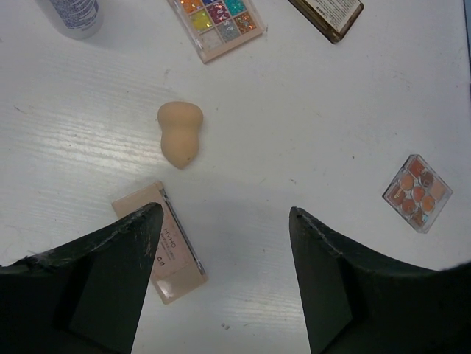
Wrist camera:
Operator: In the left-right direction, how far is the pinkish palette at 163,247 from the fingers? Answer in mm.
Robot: It's 59mm left.
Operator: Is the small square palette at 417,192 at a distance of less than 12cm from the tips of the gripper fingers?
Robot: No
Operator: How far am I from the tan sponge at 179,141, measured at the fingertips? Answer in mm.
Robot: 113mm, roughly.
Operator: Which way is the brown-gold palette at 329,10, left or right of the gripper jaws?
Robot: Looks like right.
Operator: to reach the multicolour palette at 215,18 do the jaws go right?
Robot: No
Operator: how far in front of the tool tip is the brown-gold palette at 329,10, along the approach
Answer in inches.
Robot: 9.5in more.
